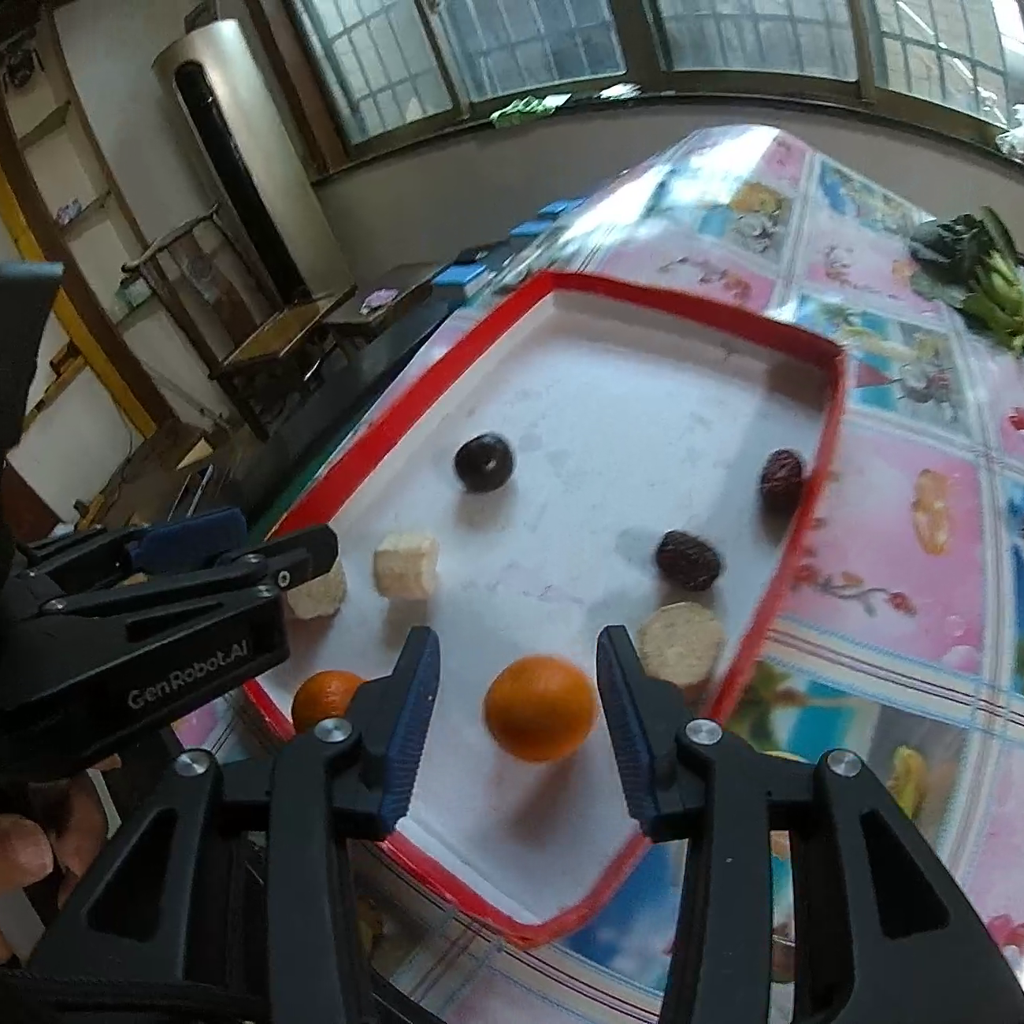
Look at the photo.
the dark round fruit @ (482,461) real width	29 millimeters.
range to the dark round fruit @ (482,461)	222 millimeters.
